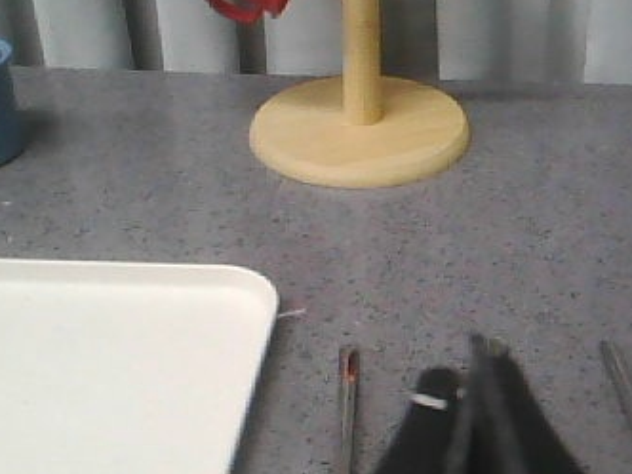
Ignoring sideways offset, the tray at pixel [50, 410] is ahead of the fingertips along the approach axis by 25 cm.
For the fingers to line up with the tray, the hand should shift 18 cm left.
